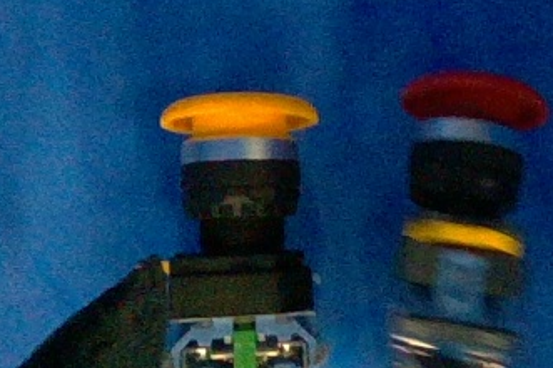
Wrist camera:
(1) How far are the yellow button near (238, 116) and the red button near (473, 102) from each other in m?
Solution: 0.06 metres
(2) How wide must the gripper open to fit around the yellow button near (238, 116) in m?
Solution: 0.01 metres
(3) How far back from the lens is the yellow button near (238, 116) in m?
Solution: 0.16 metres
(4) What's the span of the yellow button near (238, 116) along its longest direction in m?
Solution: 0.04 metres
